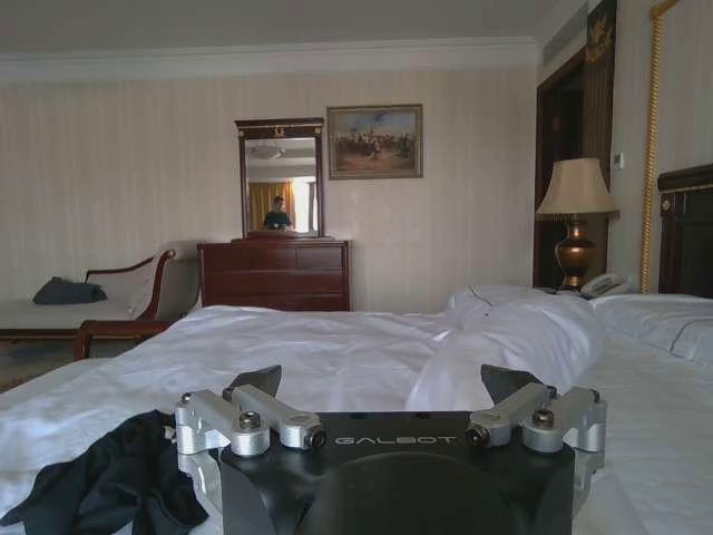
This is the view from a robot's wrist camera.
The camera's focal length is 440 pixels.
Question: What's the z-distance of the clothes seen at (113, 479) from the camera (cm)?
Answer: It's roughly 52.1 cm from the lens.

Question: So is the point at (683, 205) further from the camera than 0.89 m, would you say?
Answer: yes

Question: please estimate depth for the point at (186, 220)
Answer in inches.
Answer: The depth is 149.8 in.

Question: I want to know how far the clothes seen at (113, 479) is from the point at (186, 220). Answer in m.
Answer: roughly 3.569 m

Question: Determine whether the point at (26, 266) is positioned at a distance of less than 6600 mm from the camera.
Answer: yes

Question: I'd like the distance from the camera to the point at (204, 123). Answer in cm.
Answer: I'd say 371.8 cm.

